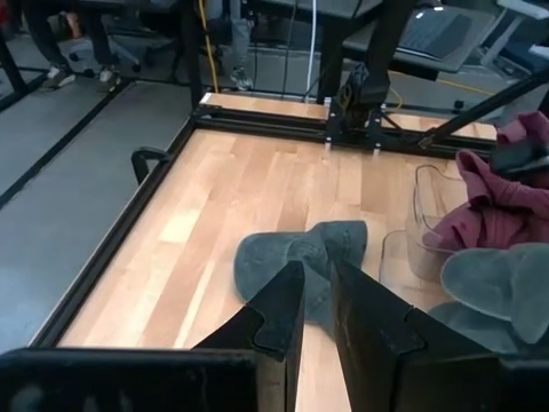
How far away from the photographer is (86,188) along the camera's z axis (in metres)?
1.979

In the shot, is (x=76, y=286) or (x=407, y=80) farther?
(x=407, y=80)

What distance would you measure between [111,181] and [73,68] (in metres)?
1.492

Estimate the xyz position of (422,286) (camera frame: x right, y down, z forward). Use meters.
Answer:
(0.226, 0.123, 0.556)

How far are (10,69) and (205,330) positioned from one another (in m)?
2.883

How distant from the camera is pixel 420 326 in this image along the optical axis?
0.065 m

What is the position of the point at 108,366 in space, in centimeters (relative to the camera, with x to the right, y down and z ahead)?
(-1.6, 1.5, 3.5)

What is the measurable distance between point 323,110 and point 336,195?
0.308m

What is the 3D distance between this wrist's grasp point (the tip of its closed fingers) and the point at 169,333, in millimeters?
438

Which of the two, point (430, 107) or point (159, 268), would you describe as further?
point (430, 107)

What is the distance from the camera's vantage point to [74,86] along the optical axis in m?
2.816

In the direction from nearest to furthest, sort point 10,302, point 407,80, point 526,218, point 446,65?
point 526,218
point 446,65
point 10,302
point 407,80

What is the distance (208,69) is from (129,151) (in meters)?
0.878

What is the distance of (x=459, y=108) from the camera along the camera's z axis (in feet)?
8.676

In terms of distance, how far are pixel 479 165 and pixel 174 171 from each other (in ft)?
1.773

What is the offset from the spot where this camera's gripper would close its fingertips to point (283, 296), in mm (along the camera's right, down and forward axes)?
(-11, -1, -32)

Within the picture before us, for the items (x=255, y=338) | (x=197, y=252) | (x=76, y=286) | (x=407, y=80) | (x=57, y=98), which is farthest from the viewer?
(x=407, y=80)

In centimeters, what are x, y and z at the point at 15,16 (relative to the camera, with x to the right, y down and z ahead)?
(-223.9, -163.7, 323.0)

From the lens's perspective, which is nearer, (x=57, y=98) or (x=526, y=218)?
(x=526, y=218)

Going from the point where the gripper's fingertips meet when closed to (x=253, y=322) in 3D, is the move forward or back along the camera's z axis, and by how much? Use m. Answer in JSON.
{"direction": "back", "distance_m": 0.043}

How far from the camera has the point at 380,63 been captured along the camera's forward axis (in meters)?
0.679

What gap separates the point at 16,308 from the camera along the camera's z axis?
1.449 metres

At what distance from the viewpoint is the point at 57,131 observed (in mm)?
2367

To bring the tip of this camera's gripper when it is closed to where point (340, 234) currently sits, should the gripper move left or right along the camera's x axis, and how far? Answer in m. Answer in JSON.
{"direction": "right", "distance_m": 0.084}

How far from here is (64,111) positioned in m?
2.545

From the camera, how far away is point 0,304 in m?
1.461

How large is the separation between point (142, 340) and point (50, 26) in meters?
3.020
